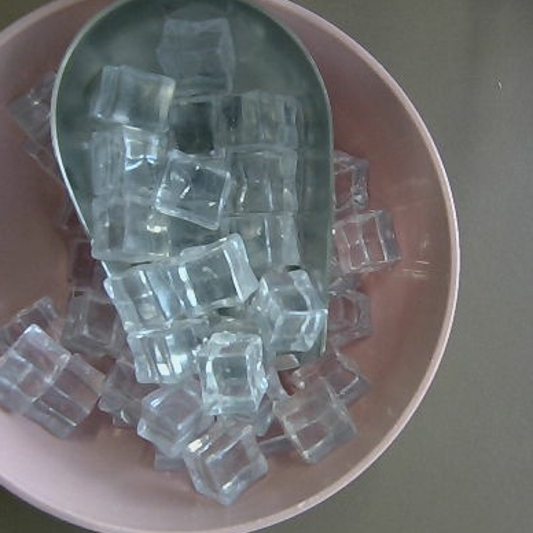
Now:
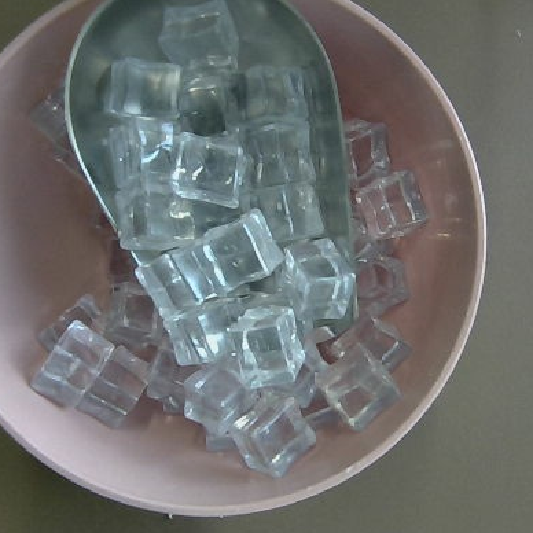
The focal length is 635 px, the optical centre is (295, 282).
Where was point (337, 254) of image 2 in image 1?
[310, 287]
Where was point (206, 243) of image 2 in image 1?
[183, 265]
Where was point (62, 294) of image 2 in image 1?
[19, 293]
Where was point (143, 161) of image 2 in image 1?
[125, 170]
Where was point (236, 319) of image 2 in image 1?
[202, 341]
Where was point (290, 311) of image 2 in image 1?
[258, 339]
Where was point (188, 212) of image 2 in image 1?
[165, 226]
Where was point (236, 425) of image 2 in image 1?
[190, 447]
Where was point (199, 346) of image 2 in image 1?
[161, 365]
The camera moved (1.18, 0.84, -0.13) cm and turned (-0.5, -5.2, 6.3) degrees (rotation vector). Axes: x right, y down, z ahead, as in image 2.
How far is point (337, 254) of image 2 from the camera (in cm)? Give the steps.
In image 1: (310, 287)
Lens distortion: small
Corrected for the turn = (310, 287) rotated by (0.5, 5.2, -6.3) degrees = (368, 277)
Parallax in x = 368 - 337 = 31 px
Pixels from centre = 368 - 295 = 73 px
Depth = (focal length × move right - pixels from centre × move ahead) / parallax = (635 × 1.18 - 73 × (-0.13)) / 31 = (749.3 - (-9.49)) / 31 = 758.79 / 31 = 24.5 cm
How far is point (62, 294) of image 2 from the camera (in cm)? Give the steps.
In image 1: (19, 293)
Lens distortion: small
Corrected for the turn = (19, 293) rotated by (0.5, 5.2, -6.3) degrees = (87, 313)
Parallax in x = 87 - 62 = 25 px
Pixels from centre = 87 - 295 = -208 px
Depth = (focal length × move right - pixels from centre × move ahead) / parallax = (635 × 1.18 - (-208) × (-0.13)) / 25 = (749.3 - 27.04) / 25 = 722.26 / 25 = 28.9 cm
